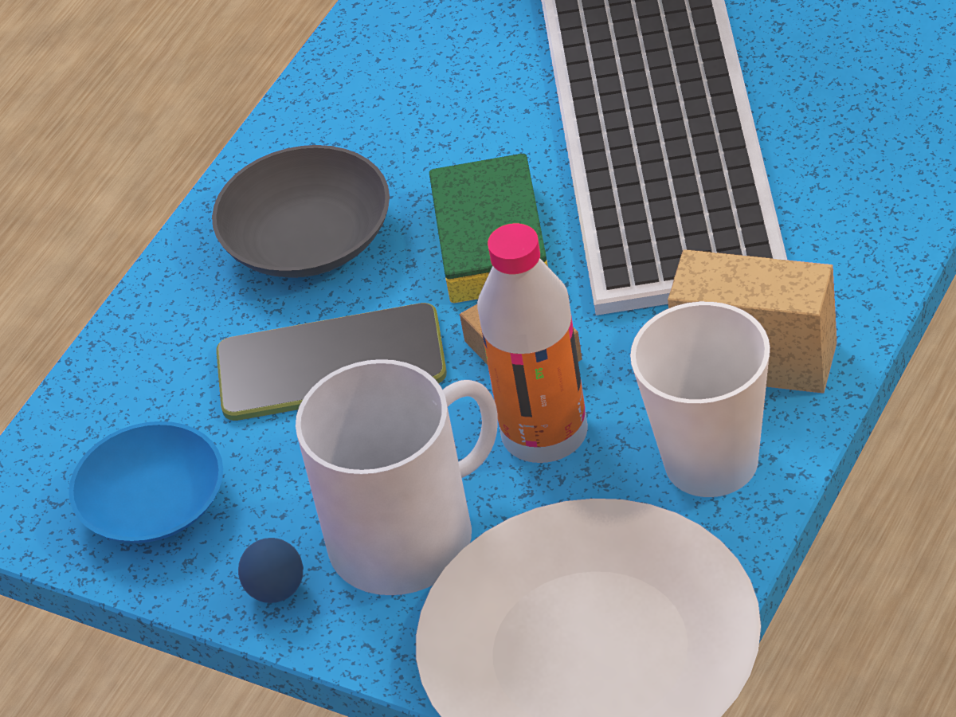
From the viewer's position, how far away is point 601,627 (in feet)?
5.62

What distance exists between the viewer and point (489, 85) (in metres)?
2.07

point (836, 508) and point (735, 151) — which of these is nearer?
point (735, 151)

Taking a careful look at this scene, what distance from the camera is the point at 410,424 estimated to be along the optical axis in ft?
5.80

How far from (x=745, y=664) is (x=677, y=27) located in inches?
22.54

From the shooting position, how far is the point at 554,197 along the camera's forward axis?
1.98 m

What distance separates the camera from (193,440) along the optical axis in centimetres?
184.0

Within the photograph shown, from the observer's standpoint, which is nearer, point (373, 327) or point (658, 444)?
point (658, 444)

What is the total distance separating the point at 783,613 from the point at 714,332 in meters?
1.00

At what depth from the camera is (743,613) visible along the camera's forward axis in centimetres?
169.0

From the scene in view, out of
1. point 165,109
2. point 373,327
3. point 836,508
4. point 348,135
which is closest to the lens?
point 373,327

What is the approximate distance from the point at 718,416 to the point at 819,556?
107.6cm

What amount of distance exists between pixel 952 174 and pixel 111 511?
1.993 feet

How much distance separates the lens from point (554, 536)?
5.754 ft

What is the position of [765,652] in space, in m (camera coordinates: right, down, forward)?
(0.268, 0.274, 2.688)

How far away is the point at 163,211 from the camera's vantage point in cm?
320.8

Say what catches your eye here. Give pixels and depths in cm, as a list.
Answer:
- box (774,304): 178.2 cm
- keyboard (657,142): 198.1 cm

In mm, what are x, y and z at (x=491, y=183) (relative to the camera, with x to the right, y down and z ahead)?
(9, -119, 1952)
